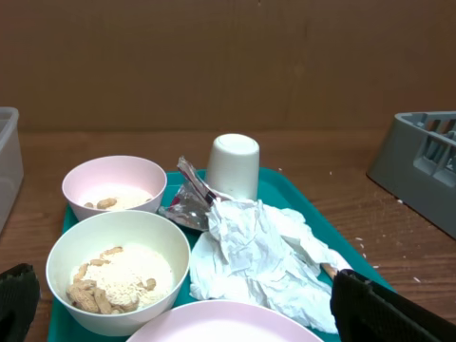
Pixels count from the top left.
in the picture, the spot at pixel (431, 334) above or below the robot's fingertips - Below
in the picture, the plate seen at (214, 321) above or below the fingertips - Below
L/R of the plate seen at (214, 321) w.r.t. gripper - Right
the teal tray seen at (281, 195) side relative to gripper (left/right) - Right
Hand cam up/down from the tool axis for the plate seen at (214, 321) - Down
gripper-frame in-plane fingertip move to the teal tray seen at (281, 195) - Right: 13.3 cm, down: 14.6 cm
